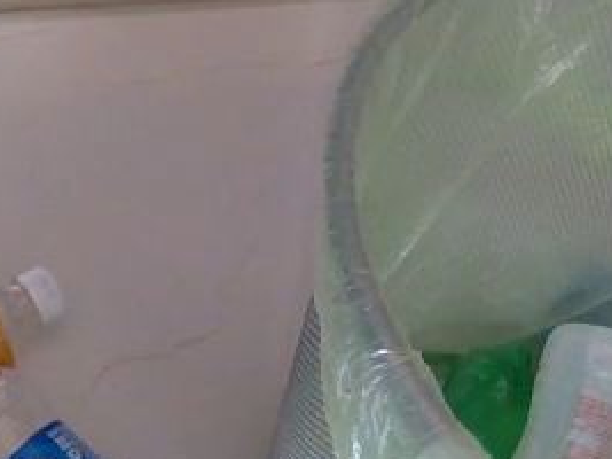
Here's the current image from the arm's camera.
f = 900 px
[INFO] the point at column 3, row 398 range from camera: 17 inches
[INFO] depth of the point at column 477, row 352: 20 inches
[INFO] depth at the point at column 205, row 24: 27 inches
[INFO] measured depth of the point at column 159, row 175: 24 inches
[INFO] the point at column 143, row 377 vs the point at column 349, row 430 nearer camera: The point at column 349, row 430
